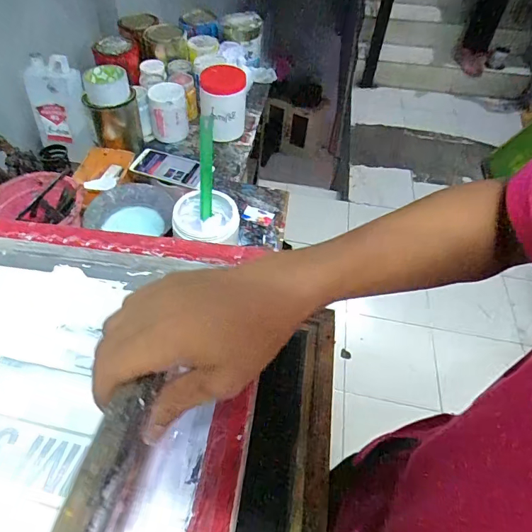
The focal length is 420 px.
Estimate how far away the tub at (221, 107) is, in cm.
95.2
